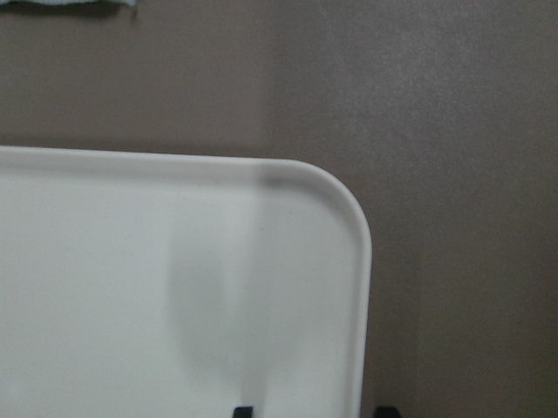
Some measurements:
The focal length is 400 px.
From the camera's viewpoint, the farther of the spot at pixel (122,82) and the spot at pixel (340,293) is the spot at pixel (122,82).
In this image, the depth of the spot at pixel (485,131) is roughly 16cm.
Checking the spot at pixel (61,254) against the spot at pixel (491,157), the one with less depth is the spot at pixel (491,157).
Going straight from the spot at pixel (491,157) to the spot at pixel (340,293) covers 8cm.
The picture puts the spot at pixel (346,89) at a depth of 17cm.
